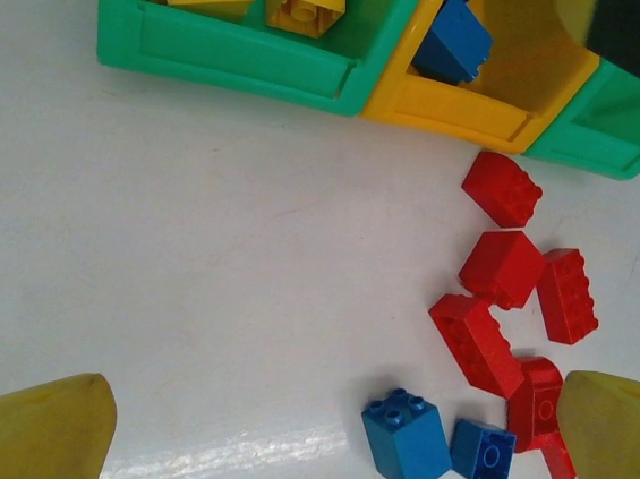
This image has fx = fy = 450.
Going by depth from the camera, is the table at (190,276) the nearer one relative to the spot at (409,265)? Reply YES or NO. YES.
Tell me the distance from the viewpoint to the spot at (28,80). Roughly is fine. Approx. 19 centimetres.
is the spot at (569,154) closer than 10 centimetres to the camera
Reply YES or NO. NO.
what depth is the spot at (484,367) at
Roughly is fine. Approx. 27 centimetres.
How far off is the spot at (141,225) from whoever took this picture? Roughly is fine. Approx. 21 centimetres.
